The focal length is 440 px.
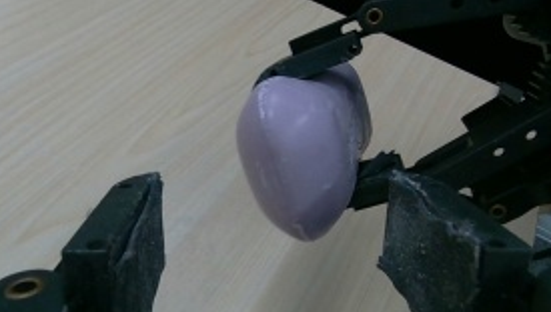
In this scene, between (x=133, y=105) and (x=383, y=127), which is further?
(x=383, y=127)

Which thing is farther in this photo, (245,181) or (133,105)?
(133,105)

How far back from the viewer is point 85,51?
1.134ft

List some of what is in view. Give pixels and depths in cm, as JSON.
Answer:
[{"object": "soap", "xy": [305, 151], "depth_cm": 12.8}]

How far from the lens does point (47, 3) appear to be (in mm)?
379

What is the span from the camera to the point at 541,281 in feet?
0.217

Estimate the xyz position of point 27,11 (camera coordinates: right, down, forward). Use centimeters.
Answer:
(-21.6, -12.6, 36.5)

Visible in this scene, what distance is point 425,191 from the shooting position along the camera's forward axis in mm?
88

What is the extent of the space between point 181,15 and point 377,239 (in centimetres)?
27.2

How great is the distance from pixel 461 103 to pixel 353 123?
0.942 feet

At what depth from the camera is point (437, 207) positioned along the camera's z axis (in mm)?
82

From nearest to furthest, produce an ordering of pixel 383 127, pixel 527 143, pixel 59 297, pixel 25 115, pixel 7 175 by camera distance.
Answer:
pixel 59 297, pixel 527 143, pixel 7 175, pixel 25 115, pixel 383 127

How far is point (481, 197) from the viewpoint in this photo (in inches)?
6.01

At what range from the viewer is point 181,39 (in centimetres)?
38.2

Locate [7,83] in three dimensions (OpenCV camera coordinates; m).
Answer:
(-0.196, -0.053, 0.304)

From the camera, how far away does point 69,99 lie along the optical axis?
30.6 centimetres

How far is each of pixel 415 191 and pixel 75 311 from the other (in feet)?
0.218

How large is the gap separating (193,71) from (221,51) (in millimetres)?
40
